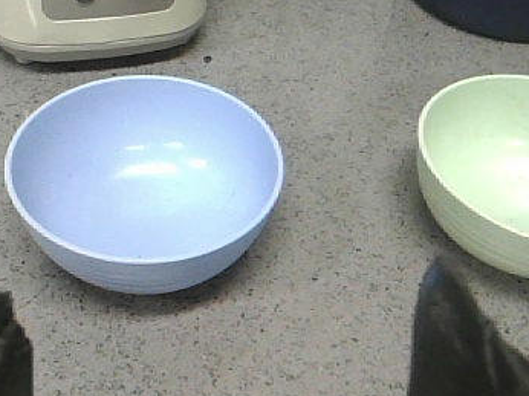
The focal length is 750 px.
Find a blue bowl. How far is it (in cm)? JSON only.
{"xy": [142, 179], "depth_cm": 41.0}
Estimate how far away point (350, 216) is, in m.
0.416
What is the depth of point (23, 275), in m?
0.372
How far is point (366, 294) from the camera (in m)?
0.378
